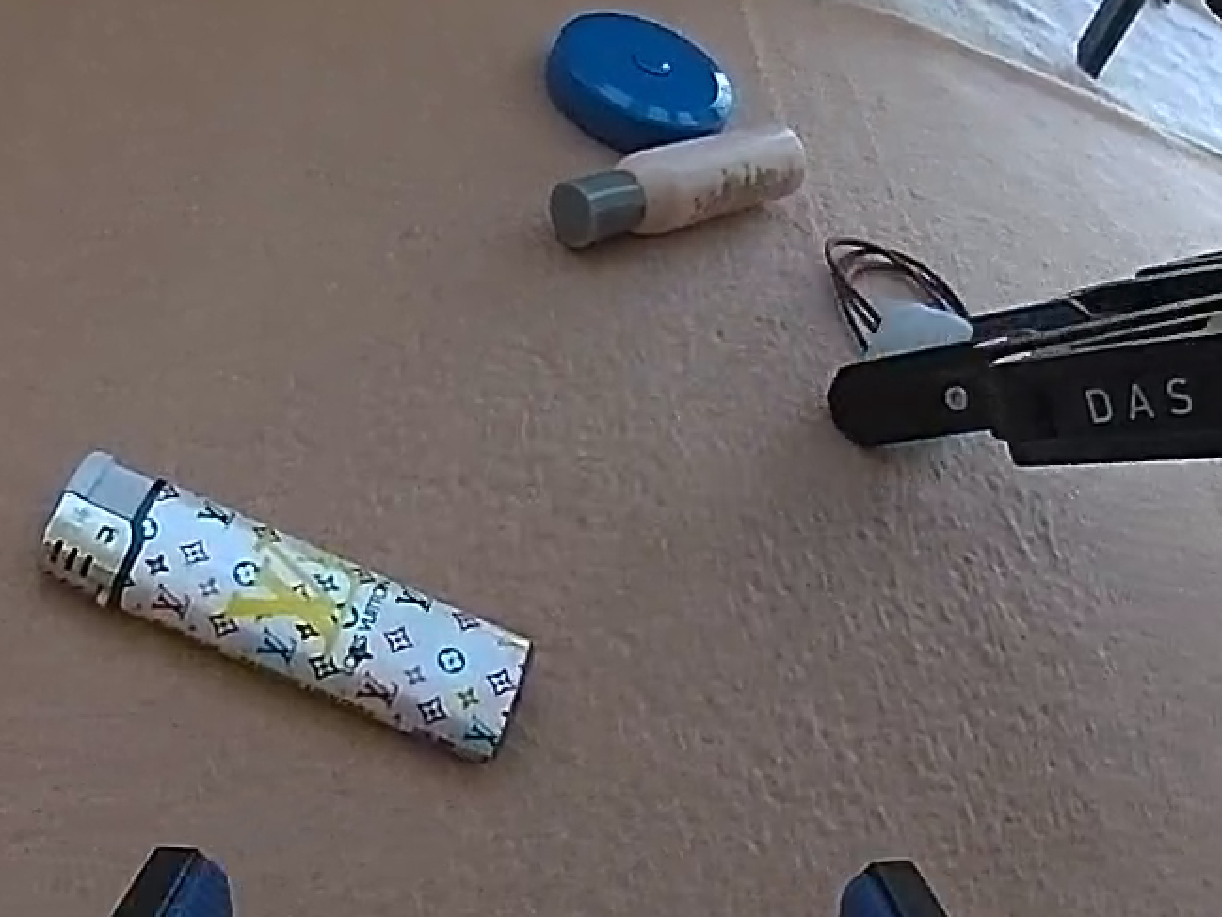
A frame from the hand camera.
Between the patterned lighter at (147,548) and the blue round lid at (627,81), the one closer to the camera is the patterned lighter.
The real-world width of the patterned lighter at (147,548) is close to 0.022 meters.
At its longest, the patterned lighter at (147,548) measures roughly 0.081 meters.
